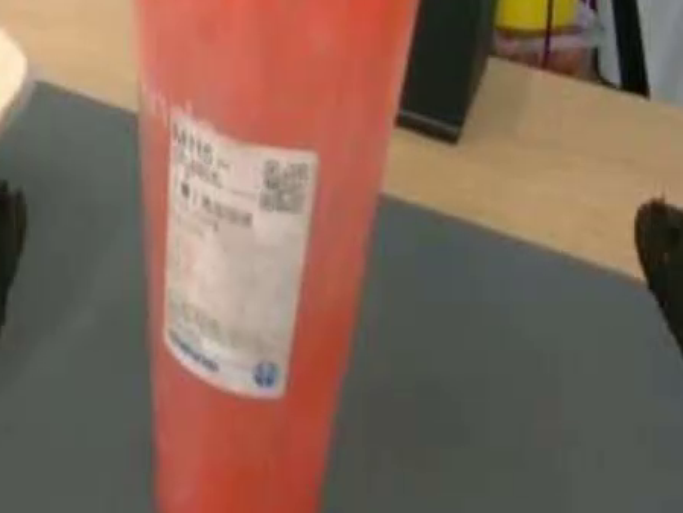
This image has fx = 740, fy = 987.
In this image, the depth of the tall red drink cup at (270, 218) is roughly 17.6cm.
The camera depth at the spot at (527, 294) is 38.8cm.
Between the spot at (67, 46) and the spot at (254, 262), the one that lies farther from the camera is the spot at (67, 46).
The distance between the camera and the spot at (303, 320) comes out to 19.2cm.
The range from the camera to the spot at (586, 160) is 51.3cm.
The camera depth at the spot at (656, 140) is 55.3cm.
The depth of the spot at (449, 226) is 42.5cm.
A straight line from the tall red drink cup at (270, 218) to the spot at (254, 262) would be 1.1cm long.
